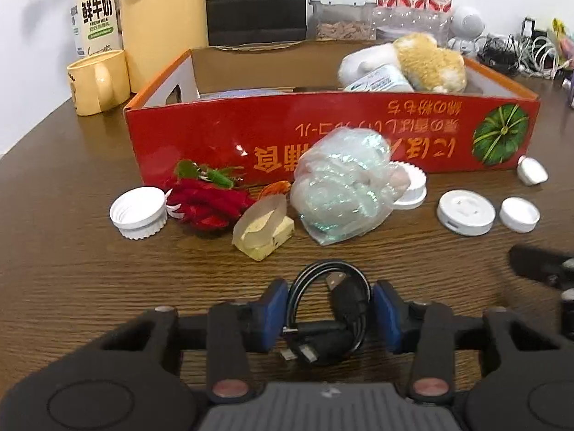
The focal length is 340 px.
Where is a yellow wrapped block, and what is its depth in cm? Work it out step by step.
Position in the image: (266, 234)
Endpoints: (249, 207), (282, 244)
Size in pixels = sqrt((282 - 249)**2 + (244 - 207)**2) = 50 px
Physical size ~ 2.8 cm
Depth = focal length * physical size / size in pixels = 340 * 2.8 / 50 = 19.0 cm
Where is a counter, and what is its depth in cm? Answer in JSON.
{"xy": [82, 264], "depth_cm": 17.6}
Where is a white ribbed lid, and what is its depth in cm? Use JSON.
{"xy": [139, 212], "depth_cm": 19.4}
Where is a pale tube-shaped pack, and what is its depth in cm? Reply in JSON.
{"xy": [380, 80], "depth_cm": 28.1}
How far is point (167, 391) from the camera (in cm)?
5.4
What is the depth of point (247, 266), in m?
0.18
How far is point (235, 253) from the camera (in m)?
0.19
